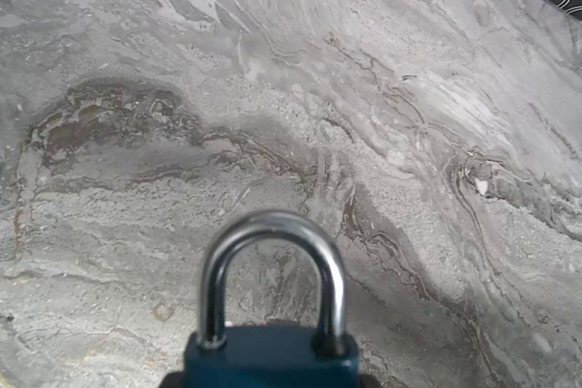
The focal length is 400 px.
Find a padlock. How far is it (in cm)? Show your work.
Pixel: (270, 381)
Endpoints: (184, 363), (358, 363)
Size in the image = 358 - 184 = 174 px
Actual size: about 3.7 cm
Distance = focal length * actual size / size in the image = 400 * 3.7 / 174 = 8.5 cm
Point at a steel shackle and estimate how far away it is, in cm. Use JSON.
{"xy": [286, 225], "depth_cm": 8.7}
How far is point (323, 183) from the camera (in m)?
0.36
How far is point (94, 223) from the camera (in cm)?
26.8
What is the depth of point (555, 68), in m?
0.60
